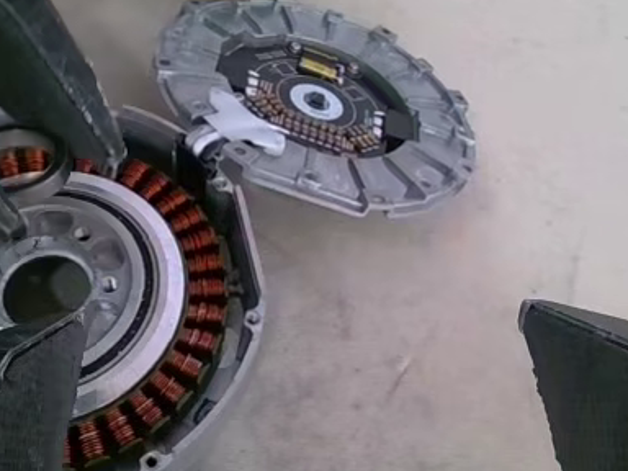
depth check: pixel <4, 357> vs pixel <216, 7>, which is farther Pixel <216, 7>.
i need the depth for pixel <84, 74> I'd estimate 104 mm.
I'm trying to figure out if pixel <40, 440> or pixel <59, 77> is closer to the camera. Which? The closer one is pixel <40, 440>.
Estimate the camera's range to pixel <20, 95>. It's about 108 mm away.
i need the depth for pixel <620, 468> 76 mm, roughly.
